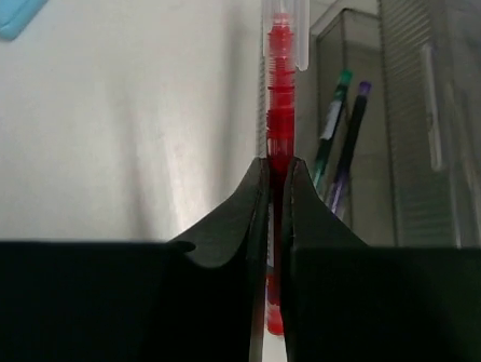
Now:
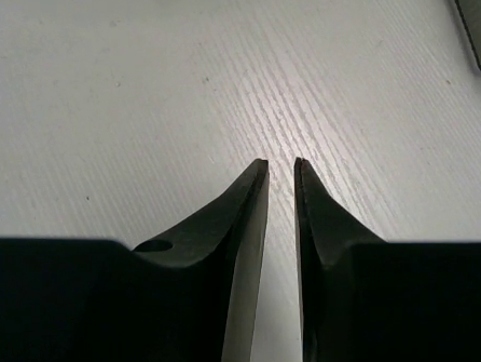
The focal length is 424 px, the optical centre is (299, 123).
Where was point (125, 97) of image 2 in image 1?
out of view
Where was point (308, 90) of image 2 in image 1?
hidden
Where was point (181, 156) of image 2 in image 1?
hidden
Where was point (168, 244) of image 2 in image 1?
on the gripper
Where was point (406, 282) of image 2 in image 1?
on the gripper
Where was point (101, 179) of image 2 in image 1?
out of view
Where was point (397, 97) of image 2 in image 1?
hidden
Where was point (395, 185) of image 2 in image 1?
out of view
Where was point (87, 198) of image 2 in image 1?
out of view
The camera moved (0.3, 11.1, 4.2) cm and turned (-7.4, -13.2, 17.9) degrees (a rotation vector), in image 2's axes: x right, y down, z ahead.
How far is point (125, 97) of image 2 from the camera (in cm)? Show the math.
Same point in image 1: out of view, so can't triangulate
Depth ~ 25.8 cm
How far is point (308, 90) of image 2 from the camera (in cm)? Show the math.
Same point in image 1: hidden, so can't triangulate
Depth ~ 27.1 cm
